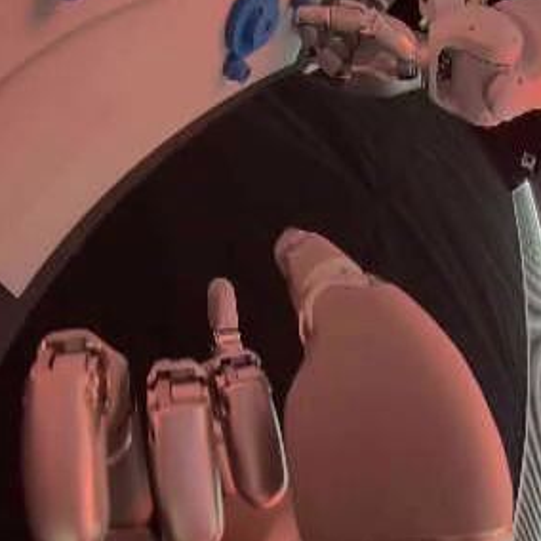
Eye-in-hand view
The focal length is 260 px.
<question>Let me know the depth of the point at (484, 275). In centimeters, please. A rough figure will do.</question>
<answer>107 cm</answer>
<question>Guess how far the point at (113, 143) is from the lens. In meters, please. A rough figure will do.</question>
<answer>0.17 m</answer>
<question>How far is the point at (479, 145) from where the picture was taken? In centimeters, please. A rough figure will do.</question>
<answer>168 cm</answer>
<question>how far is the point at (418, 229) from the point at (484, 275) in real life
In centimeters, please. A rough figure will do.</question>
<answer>55 cm</answer>
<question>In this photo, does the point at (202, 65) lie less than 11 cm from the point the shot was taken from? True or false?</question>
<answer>false</answer>
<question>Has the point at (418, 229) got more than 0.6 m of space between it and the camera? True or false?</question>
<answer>true</answer>
